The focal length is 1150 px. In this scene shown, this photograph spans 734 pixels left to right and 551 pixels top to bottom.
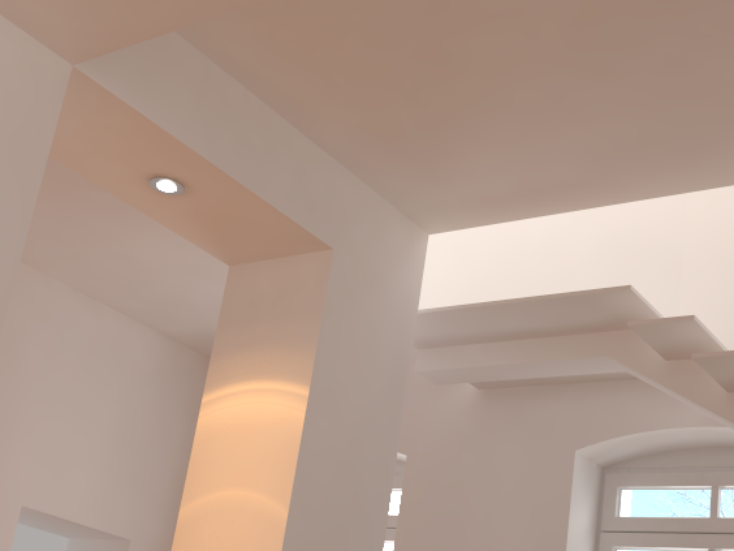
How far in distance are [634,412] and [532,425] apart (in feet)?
1.97

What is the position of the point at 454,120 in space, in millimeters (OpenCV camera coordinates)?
(359, -631, 4785)

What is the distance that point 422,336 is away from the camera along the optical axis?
6.07 meters

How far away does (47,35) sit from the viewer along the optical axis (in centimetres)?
391

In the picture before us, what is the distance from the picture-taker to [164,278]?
6.90 m

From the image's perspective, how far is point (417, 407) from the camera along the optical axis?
6964mm

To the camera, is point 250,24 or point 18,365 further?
point 18,365

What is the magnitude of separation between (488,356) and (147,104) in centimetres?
243

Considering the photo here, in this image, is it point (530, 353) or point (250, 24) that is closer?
point (250, 24)

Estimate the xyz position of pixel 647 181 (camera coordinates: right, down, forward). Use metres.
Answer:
(1.20, -0.40, 5.01)

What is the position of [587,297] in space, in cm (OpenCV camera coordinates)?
(101, 10, 529)

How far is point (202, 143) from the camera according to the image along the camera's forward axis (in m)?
4.54

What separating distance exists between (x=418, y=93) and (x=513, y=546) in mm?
2754

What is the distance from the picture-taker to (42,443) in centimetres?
696

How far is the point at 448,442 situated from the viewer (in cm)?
672

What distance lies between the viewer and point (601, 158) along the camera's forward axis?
4.89 meters

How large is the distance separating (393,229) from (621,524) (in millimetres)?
2134

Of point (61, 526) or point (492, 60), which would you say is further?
point (61, 526)

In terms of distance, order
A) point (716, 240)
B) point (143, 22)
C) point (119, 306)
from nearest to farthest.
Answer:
point (143, 22), point (716, 240), point (119, 306)

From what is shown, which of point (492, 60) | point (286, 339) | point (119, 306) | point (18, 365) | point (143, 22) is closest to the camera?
point (143, 22)

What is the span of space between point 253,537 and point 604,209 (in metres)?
3.11

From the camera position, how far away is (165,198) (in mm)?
4932

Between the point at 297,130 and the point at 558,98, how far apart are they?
117cm
